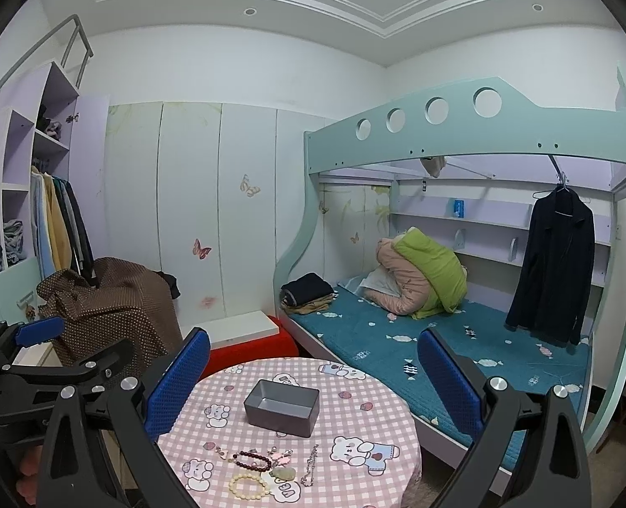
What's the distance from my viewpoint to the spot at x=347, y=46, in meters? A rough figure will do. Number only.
1.70
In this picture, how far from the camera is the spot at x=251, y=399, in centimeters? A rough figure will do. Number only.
48
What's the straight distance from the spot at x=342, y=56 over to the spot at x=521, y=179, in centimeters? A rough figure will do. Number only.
177
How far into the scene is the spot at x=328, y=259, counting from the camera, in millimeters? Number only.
2001
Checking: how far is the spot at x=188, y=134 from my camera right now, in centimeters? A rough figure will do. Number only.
133
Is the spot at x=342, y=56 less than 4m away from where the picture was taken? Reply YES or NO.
YES
